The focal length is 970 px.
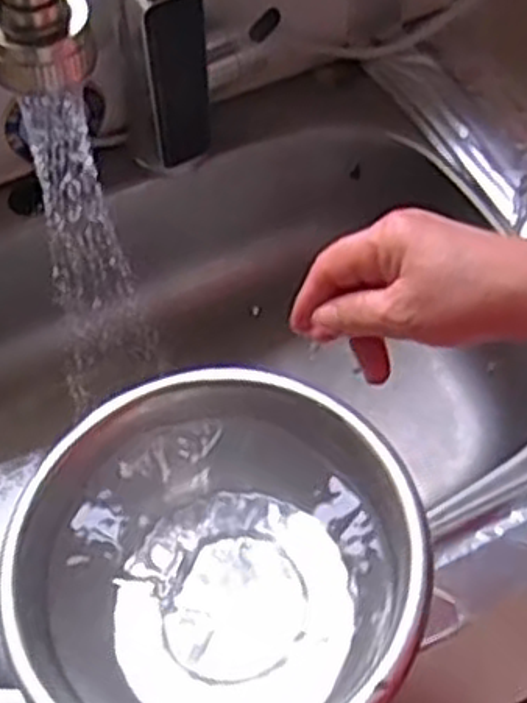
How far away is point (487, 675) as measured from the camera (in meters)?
0.541

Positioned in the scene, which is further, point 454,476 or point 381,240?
point 454,476

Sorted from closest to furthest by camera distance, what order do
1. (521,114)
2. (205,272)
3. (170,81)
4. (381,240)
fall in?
(381,240) → (170,81) → (521,114) → (205,272)

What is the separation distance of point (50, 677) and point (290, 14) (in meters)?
0.510

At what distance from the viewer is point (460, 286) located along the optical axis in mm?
406

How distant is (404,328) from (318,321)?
51 millimetres

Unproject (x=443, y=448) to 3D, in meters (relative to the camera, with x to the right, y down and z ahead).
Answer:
(0.142, 0.075, 0.774)

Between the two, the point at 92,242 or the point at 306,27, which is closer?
the point at 92,242

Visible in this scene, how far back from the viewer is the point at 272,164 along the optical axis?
2.570ft

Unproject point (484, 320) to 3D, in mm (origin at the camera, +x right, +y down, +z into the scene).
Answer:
(93, -14, 408)

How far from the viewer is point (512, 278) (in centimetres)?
40.1

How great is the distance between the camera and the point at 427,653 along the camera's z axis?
0.542 metres

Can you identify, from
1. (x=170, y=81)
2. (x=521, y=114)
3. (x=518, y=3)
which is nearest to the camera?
(x=170, y=81)

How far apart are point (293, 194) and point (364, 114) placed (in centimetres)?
8.7

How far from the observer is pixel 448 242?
1.360ft

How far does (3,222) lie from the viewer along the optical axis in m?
0.717

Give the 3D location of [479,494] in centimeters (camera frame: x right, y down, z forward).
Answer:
(13.2, 8.7, 60.1)

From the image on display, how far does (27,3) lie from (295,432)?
0.817 feet

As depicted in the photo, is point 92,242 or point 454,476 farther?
point 454,476

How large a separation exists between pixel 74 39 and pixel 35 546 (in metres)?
0.244

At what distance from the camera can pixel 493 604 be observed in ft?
1.837

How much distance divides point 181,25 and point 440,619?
1.259ft

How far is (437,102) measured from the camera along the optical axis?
759 mm
